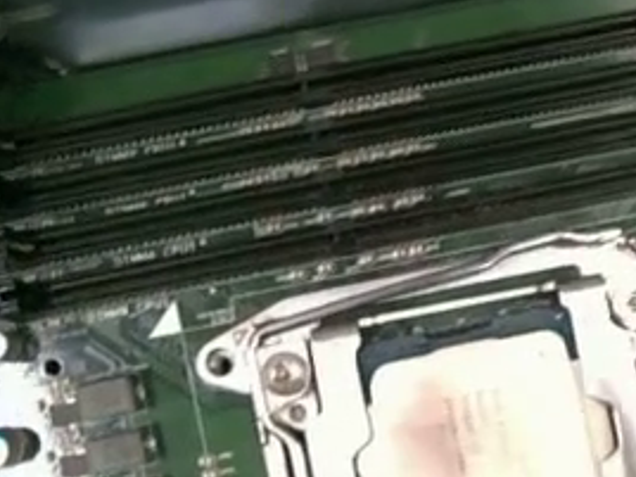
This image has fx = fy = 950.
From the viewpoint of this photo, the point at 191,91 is 19.4 cm away.
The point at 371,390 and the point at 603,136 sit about 6.9 cm from each other.
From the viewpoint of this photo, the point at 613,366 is 17.6 cm away.
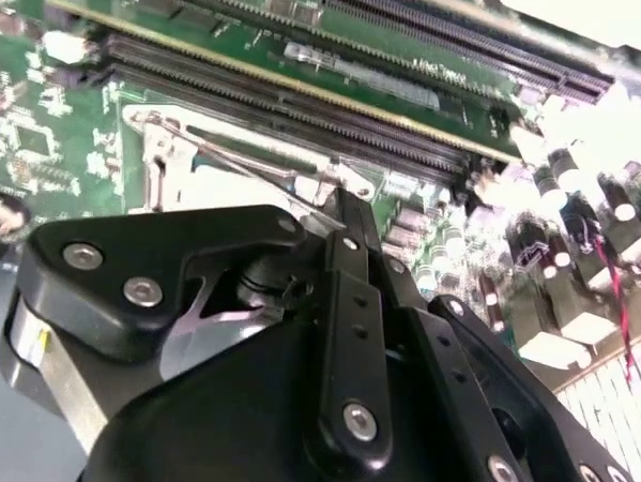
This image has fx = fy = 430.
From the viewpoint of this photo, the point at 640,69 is 12.9 cm away.
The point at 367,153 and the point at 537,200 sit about 7.0 cm from each other.
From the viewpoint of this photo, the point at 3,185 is 20.1 cm away.
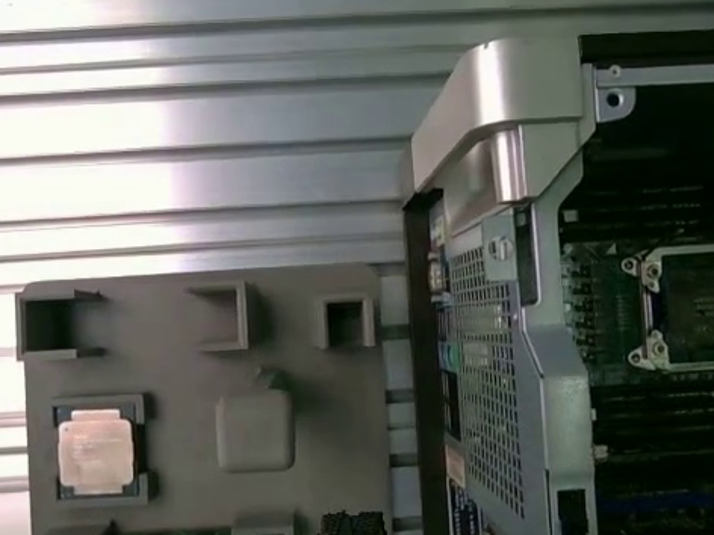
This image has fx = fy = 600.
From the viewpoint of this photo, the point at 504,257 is 22.6 cm away.
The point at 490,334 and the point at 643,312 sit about 15.2 cm from each other.
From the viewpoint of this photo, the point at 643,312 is 36.7 cm away.
